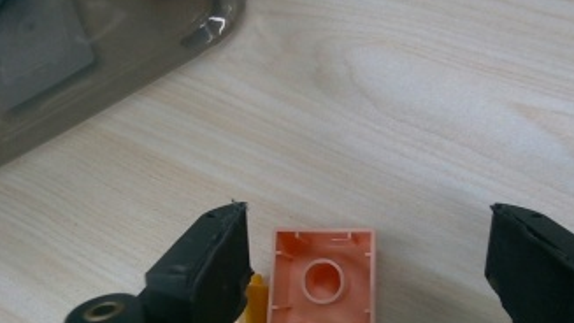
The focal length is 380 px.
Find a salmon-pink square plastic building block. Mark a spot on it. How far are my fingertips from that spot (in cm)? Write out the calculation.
Where the fingertips would meet: pixel (366, 224), depth ≈ 11.2 cm
Salmon-pink square plastic building block: pixel (322, 285), depth ≈ 11.6 cm
Forward = object depth - fingertip depth = 11.6 - 11.2 = 0.4 cm
Right of the fingertips ≈ -1.3 cm
Down from the fingertips ≈ 1.9 cm
Total distance = √(forward² + right² + down²) = √(0.4² + (-1.3)² + 1.9²) = 2.3 cm
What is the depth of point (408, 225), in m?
0.137
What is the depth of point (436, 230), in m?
0.136
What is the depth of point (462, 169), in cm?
14.0
